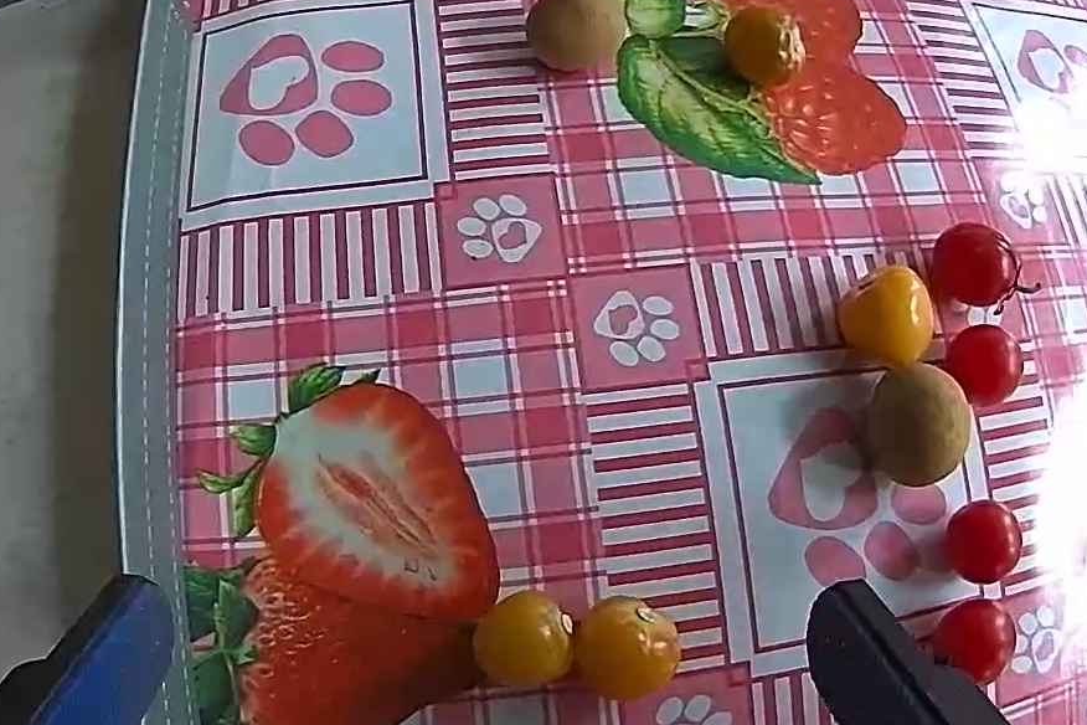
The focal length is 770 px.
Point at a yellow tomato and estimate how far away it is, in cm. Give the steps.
Pixel: (523, 642)
Opposite edges: (473, 638), (571, 638)
Size in pixels = 571 - 473 = 98 px
Physical size: about 2.0 cm
Distance from the camera = focal length * physical size / size in pixels = 770 * 2.0 / 98 = 15.7 cm
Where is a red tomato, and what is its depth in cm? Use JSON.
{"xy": [977, 637], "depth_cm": 13.8}
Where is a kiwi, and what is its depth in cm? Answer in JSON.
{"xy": [915, 423], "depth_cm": 14.6}
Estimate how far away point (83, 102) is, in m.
0.20
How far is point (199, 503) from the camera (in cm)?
16.7
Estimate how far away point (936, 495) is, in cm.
16.2
